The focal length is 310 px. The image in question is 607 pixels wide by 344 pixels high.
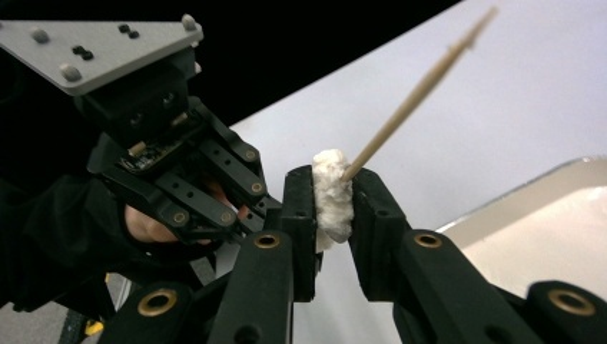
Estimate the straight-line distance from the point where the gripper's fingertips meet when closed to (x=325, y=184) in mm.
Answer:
13

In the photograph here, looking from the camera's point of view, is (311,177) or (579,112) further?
(579,112)

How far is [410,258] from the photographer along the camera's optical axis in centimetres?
6.6

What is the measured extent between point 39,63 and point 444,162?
9.52 inches

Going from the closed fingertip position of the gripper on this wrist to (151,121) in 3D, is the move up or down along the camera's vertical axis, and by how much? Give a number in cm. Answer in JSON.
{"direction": "up", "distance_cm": 3.3}

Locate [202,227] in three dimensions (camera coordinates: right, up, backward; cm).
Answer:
(-4.9, -2.7, -15.4)

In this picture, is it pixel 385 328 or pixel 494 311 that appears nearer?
pixel 494 311

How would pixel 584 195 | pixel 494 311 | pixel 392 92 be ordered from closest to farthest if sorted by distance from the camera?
pixel 494 311 < pixel 584 195 < pixel 392 92

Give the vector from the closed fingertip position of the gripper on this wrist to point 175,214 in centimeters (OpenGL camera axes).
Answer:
(-7.0, -1.2, -3.6)

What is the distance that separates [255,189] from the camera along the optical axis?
16.4cm

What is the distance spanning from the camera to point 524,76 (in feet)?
0.88

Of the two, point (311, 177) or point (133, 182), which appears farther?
point (133, 182)

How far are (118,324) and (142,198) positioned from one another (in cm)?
10.7

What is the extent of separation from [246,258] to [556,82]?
295 millimetres

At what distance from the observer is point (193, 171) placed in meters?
0.17

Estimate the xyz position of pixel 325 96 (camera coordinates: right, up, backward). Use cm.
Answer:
(3.1, 9.9, -40.5)

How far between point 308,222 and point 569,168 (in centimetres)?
17.5

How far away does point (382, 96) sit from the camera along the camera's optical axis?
344 millimetres

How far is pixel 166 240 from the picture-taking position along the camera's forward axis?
219 millimetres

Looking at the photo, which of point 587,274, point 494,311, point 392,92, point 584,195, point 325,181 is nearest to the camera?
point 494,311

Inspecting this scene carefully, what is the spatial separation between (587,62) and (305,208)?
29.9 cm

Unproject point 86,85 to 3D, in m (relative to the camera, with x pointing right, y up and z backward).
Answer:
(-0.077, 0.031, -0.110)

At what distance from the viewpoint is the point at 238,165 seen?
0.554 ft

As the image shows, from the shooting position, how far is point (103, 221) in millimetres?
232

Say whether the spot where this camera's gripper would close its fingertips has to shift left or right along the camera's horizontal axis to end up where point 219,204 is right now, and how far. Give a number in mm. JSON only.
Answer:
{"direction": "left", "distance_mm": 50}

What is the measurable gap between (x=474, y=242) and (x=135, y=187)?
0.606 feet

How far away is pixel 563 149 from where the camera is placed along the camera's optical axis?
20.1 cm
